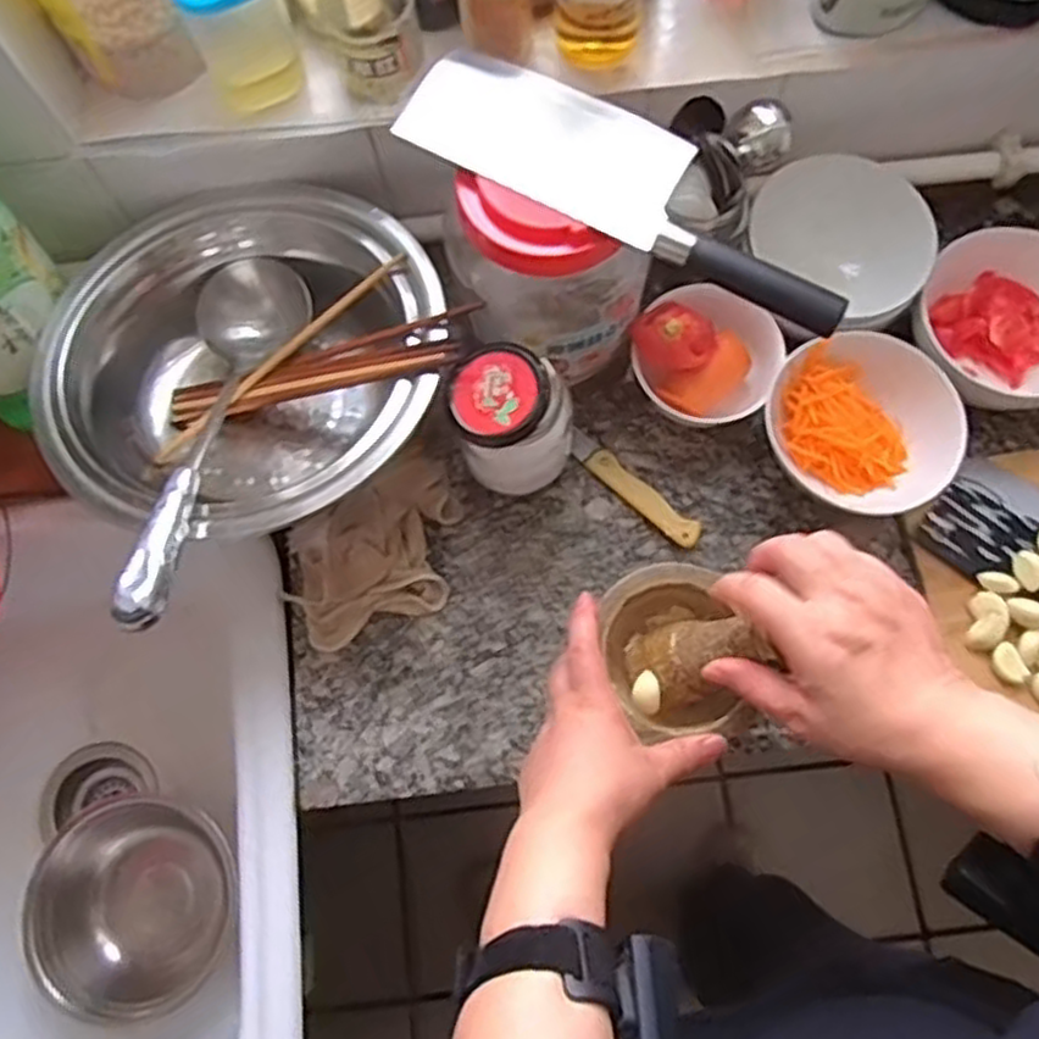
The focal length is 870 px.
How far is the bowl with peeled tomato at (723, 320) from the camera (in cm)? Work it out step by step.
Opposite edges: (630, 356), (786, 355)
True span ≈ 11.7 cm
Apparent span = √((786 - 630)² + (356 - 355)²) = 156 px
Depth = focal length · true span / apparent span = 870 · 11.7 / 156 = 65.2 cm
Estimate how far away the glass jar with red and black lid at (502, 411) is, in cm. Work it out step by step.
Opposite edges: (509, 344), (509, 497)
True span ≈ 10.9 cm
Apparent span = 497 - 344 = 153 px
Depth = focal length · true span / apparent span = 870 · 10.9 / 153 = 62.0 cm
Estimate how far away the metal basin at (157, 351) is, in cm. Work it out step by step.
Opposite edges: (29, 383), (439, 381)
True span ≈ 28.9 cm
Apparent span = √((439 - 29)² + (383 - 381)²) = 410 px
Depth = focal length · true span / apparent span = 870 · 28.9 / 410 = 61.3 cm
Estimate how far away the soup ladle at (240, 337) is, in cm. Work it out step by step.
Opposite edges: (288, 263), (111, 612)
True span ≈ 25.5 cm
Apparent span = √((288 - 111)² + (612 - 263)²) = 391 px
Depth = focal length · true span / apparent span = 870 · 25.5 / 391 = 56.7 cm
